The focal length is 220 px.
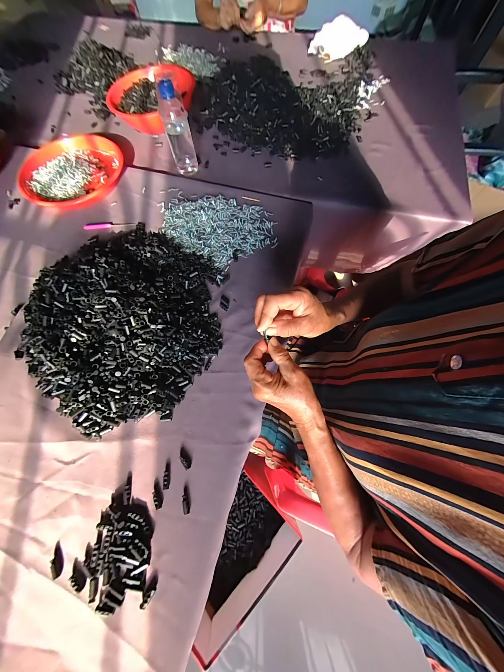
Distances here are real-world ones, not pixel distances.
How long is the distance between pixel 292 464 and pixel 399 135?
89.9 cm

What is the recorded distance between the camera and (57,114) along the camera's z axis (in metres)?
0.703

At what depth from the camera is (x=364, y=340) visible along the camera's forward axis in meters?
0.302

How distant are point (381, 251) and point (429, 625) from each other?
722 mm

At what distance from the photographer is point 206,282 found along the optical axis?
0.468m

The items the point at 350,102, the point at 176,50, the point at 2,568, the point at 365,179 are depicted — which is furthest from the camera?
the point at 176,50

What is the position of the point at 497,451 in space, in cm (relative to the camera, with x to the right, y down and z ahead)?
(15.8, 7.4, 14.4)

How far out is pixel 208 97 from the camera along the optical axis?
70.7 centimetres

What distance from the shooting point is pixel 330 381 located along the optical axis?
0.371 m

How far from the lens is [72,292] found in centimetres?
40.6

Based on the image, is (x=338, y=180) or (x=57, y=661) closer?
(x=57, y=661)

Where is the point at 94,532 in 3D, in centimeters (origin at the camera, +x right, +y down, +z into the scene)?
(-22.7, 28.3, 32.1)

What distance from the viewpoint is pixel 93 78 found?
729 mm

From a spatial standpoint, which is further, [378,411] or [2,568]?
[2,568]

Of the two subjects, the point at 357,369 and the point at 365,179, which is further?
the point at 365,179

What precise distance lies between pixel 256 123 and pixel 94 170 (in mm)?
459

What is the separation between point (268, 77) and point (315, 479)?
0.976 m

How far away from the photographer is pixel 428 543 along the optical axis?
0.590 ft

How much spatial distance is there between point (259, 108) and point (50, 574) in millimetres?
1052

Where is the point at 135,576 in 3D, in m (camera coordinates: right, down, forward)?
(-0.157, 0.324, 0.301)

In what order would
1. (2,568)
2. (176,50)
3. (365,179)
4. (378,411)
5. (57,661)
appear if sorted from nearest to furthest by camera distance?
(378,411)
(57,661)
(2,568)
(365,179)
(176,50)

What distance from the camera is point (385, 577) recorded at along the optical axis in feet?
0.702

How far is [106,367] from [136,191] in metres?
0.461
